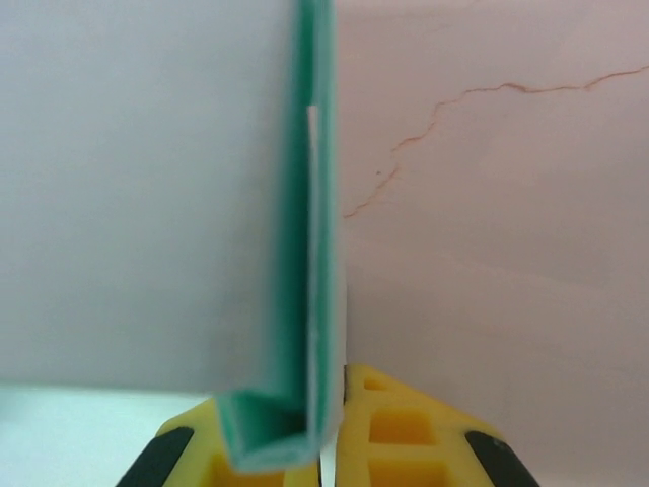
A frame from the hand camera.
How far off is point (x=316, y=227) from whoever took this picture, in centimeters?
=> 12.8 centimeters.
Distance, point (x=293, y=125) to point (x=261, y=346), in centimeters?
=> 7.6 centimeters.
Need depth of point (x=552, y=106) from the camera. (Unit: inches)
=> 5.3 inches.
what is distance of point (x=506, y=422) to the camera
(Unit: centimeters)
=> 11.7 centimeters.
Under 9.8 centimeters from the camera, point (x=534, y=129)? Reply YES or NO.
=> NO.
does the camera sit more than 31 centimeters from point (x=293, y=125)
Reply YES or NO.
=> NO.
